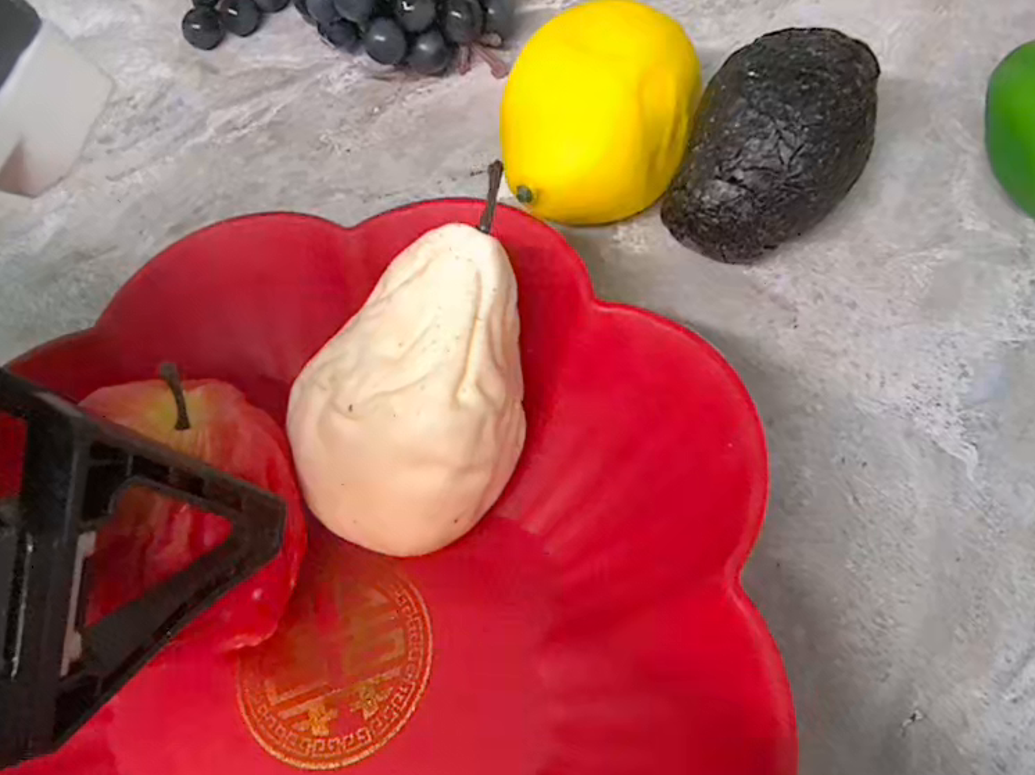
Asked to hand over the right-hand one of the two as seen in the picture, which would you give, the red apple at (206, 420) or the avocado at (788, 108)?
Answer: The avocado
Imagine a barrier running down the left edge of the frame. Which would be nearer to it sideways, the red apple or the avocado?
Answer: The red apple
